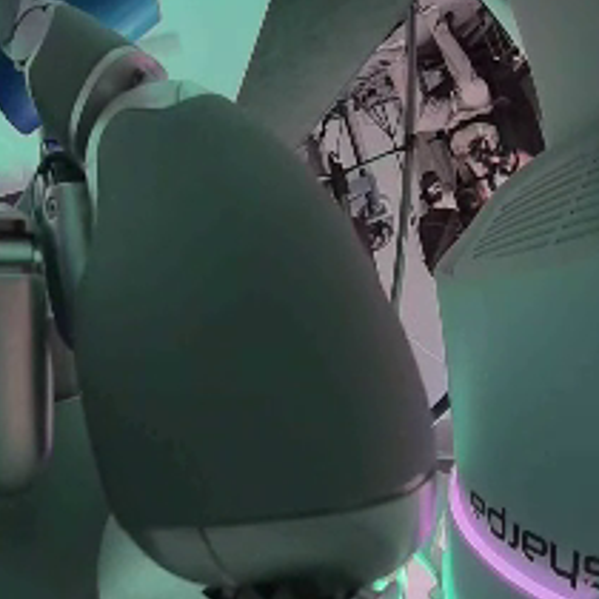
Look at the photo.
Need depth of the spot at pixel (x=449, y=44) from the camera. Give it in m. 2.072
Which is further into the scene, the spot at pixel (x=309, y=58) or the spot at pixel (x=318, y=12)? spot at pixel (x=309, y=58)
What's the camera's distance to the spot at pixel (x=454, y=280)? Give it in m. 0.249
How much deeper does the spot at pixel (x=286, y=118) sit in the image than the spot at pixel (x=323, y=41)? Give it in m. 0.111
What's the camera's distance to the spot at pixel (x=392, y=75)? Give it in m. 2.341
How far is the spot at pixel (x=286, y=118) from the spot at pixel (x=454, y=280)? Give it in m. 0.198
I want to know how far the spot at pixel (x=309, y=58) is from the spot at pixel (x=449, y=44). Give it in m. 2.261
